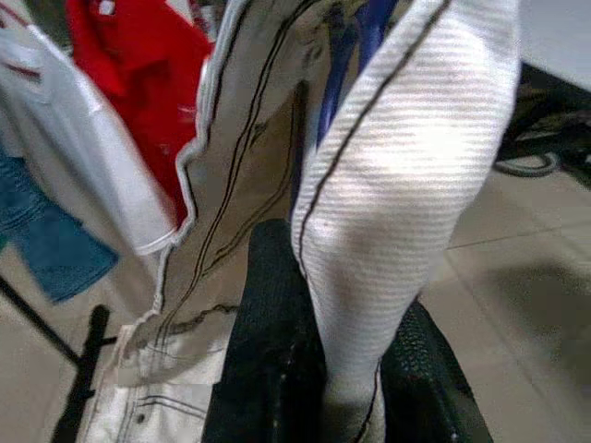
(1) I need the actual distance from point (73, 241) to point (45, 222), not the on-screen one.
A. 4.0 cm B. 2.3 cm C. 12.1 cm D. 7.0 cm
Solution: A.
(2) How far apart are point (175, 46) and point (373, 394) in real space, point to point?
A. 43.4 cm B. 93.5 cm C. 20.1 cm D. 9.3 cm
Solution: A.
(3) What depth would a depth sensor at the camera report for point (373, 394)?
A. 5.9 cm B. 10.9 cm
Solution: A.
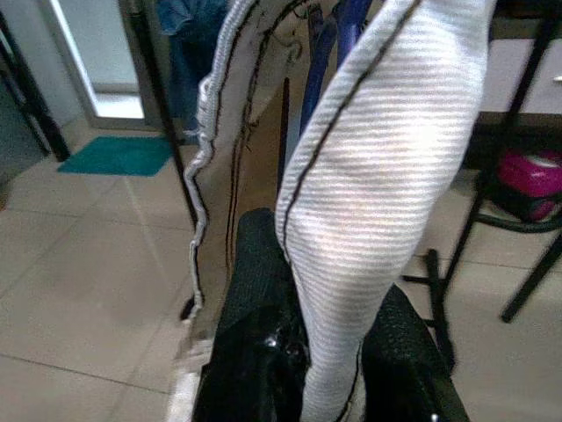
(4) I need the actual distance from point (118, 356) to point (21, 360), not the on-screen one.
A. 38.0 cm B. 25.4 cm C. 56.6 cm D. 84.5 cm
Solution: B.
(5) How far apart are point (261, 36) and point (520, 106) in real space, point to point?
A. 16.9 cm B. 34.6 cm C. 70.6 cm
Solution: C.
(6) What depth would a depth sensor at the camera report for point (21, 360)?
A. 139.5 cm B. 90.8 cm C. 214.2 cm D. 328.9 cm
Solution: B.
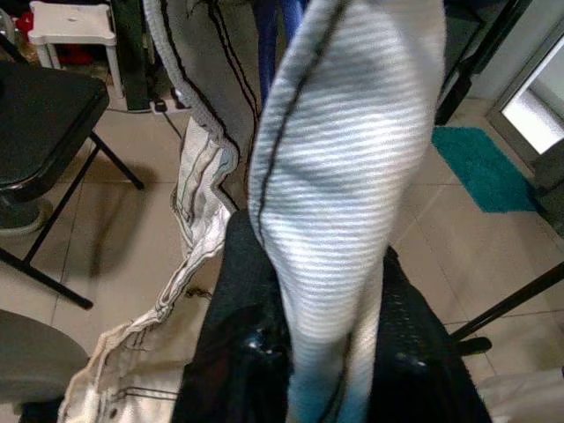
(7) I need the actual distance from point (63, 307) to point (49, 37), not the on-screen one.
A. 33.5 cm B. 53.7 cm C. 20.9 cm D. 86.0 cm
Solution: D.
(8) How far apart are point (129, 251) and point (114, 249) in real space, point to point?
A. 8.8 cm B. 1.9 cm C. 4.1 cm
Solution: C.
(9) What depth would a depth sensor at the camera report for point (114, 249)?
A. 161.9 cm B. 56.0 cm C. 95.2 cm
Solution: C.
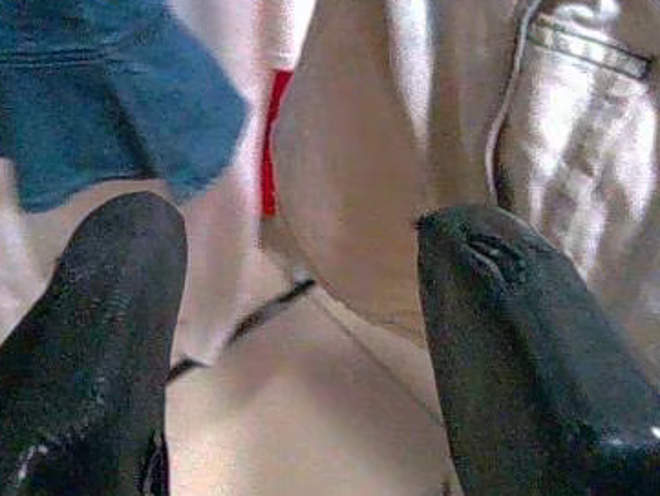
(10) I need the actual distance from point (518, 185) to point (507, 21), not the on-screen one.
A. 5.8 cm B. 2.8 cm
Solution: A.
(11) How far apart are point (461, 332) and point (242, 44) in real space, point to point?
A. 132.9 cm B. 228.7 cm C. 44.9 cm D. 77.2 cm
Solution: C.
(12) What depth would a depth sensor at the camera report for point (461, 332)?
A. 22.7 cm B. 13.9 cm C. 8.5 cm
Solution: C.
